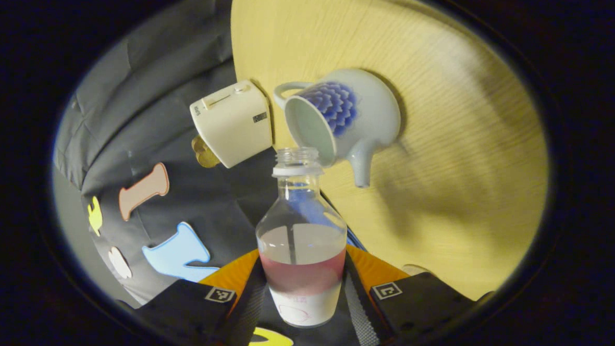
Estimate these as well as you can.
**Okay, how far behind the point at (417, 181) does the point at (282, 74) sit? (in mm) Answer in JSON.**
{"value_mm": 79}

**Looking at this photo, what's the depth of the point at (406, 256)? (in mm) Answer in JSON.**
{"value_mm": 211}

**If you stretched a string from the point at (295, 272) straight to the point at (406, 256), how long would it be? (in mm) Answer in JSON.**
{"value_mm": 231}

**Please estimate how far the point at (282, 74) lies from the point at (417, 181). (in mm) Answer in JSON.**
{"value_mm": 243}

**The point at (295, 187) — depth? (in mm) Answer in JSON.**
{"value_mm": 102}

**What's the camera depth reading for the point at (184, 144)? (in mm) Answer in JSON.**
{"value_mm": 505}

